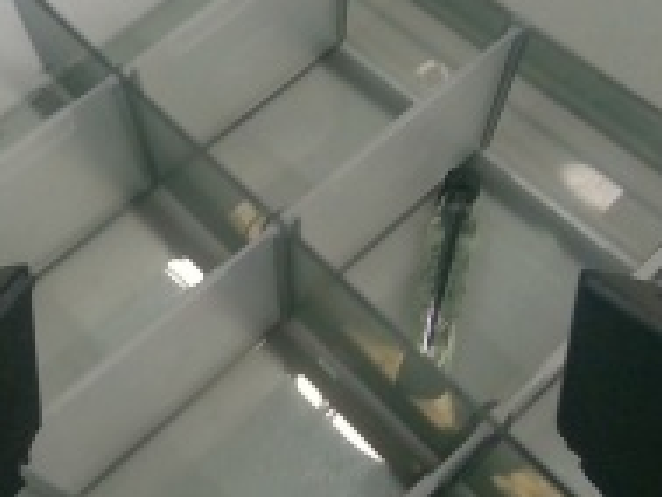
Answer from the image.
Operator: Give me the depth of pixel (611, 71). [centimetres] Leave out the unit.
Robot: 20.5
Operator: Can you tell how far pixel (306, 117) is from the camera in centimetres? Leave out the unit.
Robot: 19.7
Operator: Hey, which is nearer the camera, pixel (548, 306) or pixel (355, 40)?
Robot: pixel (548, 306)
Operator: Can you tell how far pixel (334, 19) is from the camera in centimetres? Leave out the unit.
Robot: 19.8
Operator: Give the depth of pixel (607, 8) relative to the camera. [centimetres] Leave out the unit.
Robot: 21.5
Operator: What is the true 3D distance from pixel (334, 19) to pixel (611, 71) in centimetres? Leave out the unit.
Robot: 7.1
